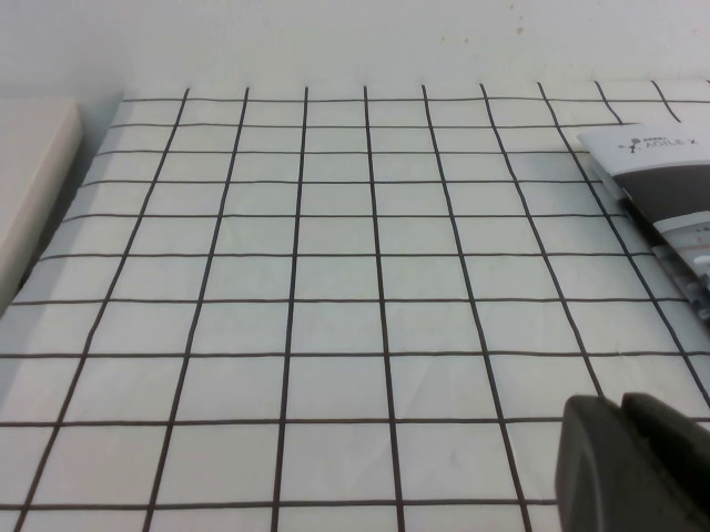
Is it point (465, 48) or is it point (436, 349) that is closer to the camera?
point (436, 349)

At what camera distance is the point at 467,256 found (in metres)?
0.393

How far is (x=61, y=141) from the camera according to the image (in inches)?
19.69

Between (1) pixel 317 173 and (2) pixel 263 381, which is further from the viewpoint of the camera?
(1) pixel 317 173

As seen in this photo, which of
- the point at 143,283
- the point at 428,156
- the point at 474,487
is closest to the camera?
the point at 474,487

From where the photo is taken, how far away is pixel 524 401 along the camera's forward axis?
310 millimetres

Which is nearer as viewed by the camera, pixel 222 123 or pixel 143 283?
pixel 143 283

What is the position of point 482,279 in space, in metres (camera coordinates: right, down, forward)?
(0.074, 0.003, 0.377)

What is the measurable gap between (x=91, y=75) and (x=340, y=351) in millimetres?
343

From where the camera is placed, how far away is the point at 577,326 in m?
0.348

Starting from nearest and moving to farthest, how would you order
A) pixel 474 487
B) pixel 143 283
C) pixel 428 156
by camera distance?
pixel 474 487 → pixel 143 283 → pixel 428 156

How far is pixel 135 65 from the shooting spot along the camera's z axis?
0.530 m

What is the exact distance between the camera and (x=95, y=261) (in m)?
0.385

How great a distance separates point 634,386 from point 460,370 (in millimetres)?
80

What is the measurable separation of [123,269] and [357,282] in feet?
0.433

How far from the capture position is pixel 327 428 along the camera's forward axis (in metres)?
0.295

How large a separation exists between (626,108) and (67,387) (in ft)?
1.506

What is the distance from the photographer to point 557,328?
34.7 centimetres

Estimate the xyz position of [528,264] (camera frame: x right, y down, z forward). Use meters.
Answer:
(0.103, -0.006, 0.388)

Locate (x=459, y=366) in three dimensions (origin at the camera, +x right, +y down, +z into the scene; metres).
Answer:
(0.053, 0.044, 0.325)

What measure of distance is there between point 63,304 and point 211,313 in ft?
0.257

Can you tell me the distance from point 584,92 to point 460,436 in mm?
378

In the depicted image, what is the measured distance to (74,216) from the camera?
418mm
